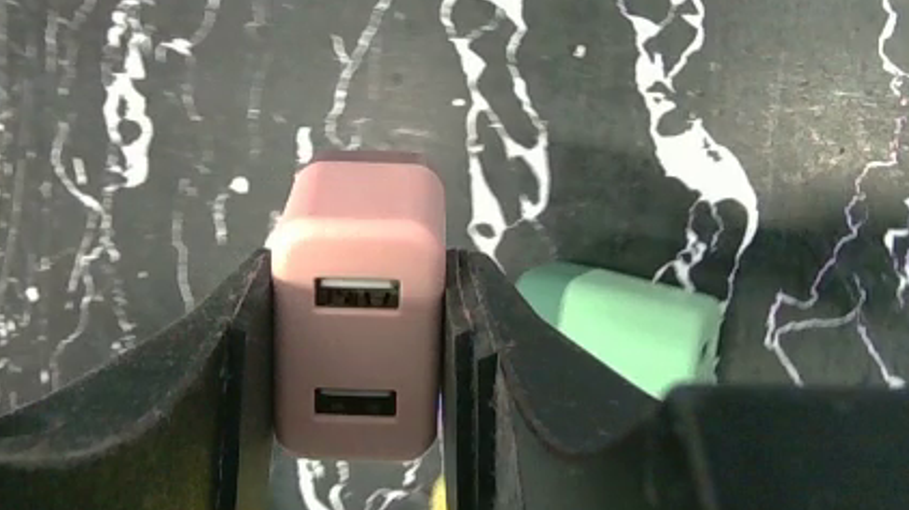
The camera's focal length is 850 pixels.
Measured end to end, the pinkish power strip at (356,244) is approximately 5 centimeters.
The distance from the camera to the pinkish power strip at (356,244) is 12 centimeters.
